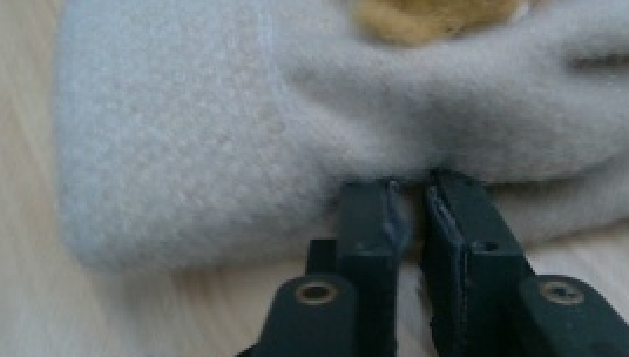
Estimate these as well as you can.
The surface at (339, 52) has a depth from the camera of 9.7 cm.
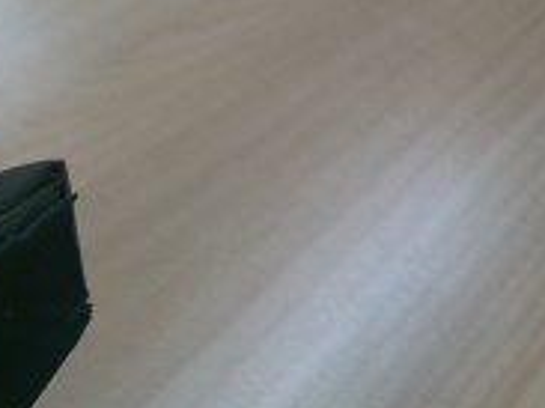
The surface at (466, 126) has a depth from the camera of 22.4 cm.
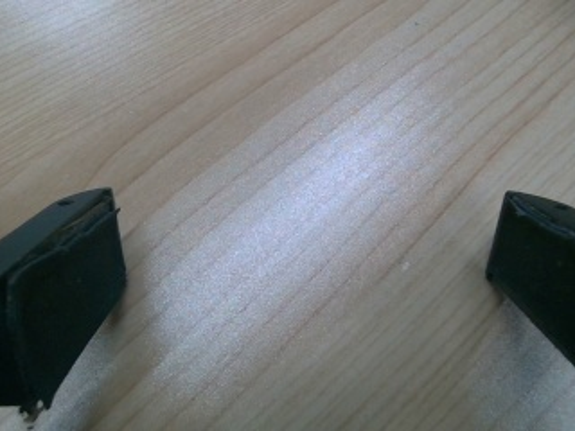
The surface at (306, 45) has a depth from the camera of 13.6 cm.
